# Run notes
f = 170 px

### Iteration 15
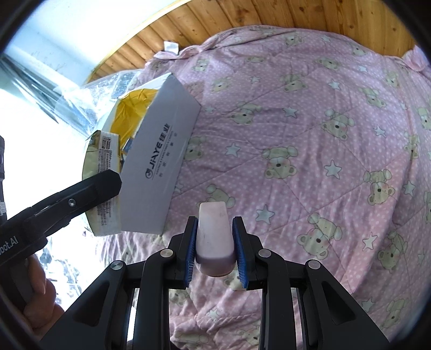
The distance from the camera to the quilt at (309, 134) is 23.4 cm.
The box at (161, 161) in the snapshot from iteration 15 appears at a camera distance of 29.3 cm.

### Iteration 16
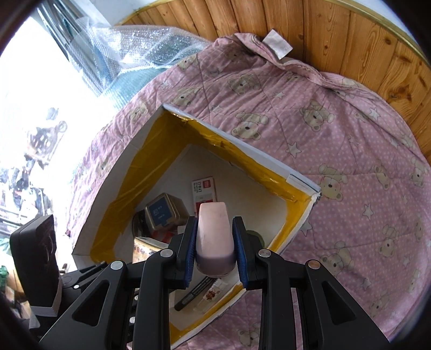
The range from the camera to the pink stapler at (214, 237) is 9.8 cm.

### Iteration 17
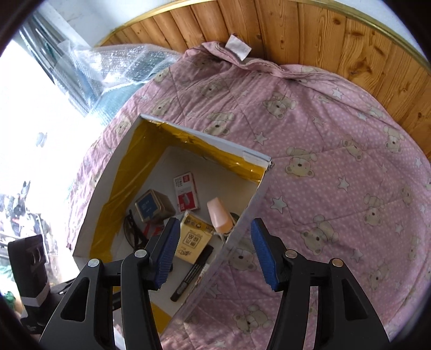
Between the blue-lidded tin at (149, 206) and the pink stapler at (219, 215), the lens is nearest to the pink stapler.
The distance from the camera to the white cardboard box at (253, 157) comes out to 17.4 cm.
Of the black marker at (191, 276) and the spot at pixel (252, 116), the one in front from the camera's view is the black marker at (191, 276).
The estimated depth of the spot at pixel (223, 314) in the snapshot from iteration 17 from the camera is 21.6 cm.
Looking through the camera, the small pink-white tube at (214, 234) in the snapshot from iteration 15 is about 10.0 cm away.
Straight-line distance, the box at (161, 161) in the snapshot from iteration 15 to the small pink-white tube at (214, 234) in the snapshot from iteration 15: 22.5 cm.
